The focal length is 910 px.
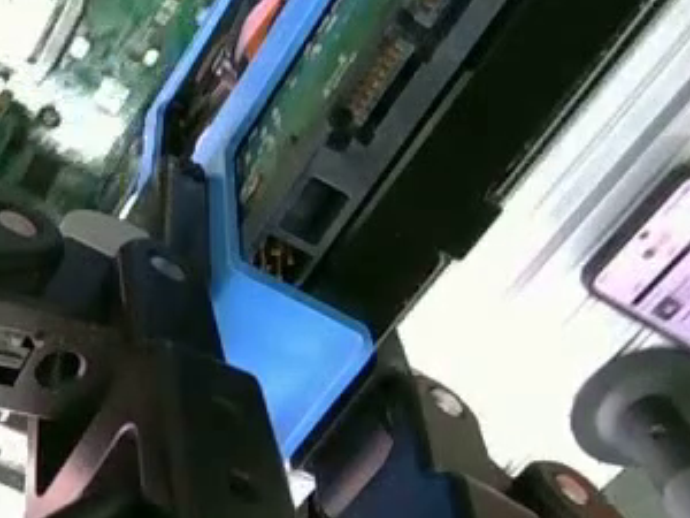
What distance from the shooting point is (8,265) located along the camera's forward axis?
9.9cm

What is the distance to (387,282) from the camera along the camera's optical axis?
13.8 cm

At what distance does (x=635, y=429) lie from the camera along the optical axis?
53.1cm

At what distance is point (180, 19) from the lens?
1.308 ft

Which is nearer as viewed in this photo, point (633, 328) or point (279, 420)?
point (279, 420)

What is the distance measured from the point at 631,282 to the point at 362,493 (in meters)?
0.40

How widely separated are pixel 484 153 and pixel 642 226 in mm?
369

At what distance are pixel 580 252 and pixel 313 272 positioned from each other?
382 mm

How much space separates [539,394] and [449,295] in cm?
8.8

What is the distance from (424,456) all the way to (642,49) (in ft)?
1.24

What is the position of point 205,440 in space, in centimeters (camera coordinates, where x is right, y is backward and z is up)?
(-1.3, -8.4, -1.7)

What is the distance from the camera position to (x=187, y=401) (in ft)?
0.29

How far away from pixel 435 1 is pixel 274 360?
53 mm

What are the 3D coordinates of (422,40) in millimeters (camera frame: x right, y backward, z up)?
(10, -127, 29)

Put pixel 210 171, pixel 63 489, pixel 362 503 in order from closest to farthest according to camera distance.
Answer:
pixel 63 489 < pixel 362 503 < pixel 210 171

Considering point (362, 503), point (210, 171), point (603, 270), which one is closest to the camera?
point (362, 503)

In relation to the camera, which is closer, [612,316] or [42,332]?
[42,332]

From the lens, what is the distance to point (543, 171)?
475 millimetres

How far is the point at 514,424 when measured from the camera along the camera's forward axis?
0.55m

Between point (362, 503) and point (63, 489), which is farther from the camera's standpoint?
point (362, 503)

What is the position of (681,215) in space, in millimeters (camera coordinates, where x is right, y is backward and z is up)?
(162, -478, 20)

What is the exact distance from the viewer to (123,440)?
0.09 metres

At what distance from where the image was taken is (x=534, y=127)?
130mm
